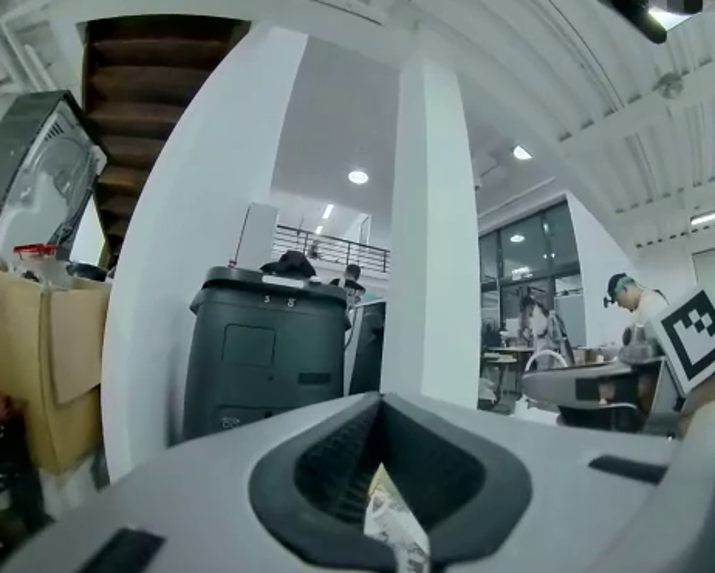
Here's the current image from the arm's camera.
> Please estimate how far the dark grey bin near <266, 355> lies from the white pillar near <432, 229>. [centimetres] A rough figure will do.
63 cm.
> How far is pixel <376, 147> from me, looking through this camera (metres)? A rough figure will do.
4.77 m.
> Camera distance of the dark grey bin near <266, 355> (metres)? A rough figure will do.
0.70 m.
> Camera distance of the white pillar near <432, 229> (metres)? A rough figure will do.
0.62 m.
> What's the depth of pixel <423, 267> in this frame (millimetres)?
608 mm.
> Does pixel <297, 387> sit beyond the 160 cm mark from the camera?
Nope.
